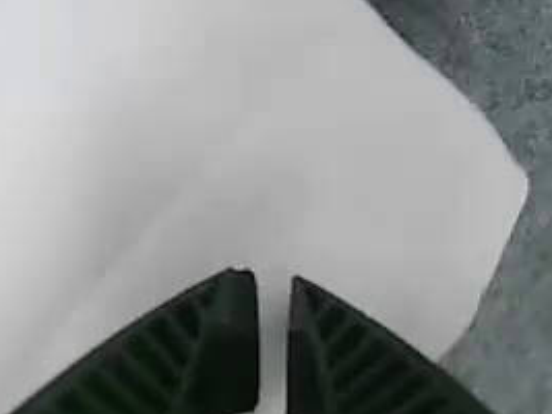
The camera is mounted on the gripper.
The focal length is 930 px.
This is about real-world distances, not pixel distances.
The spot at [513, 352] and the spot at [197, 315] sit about 0.156 m from each other.
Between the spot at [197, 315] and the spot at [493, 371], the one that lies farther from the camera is the spot at [493, 371].
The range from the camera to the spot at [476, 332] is 0.254 m.
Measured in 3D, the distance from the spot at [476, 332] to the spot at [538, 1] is 0.097 m.
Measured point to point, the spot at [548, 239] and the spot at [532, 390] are 0.042 m apart.
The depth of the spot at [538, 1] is 0.264 m.
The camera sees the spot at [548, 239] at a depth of 0.261 m.
